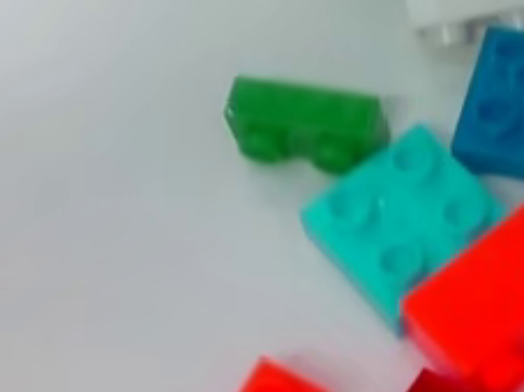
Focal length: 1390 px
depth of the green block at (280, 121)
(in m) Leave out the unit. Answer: 0.28
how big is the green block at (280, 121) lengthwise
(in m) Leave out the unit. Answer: 0.03
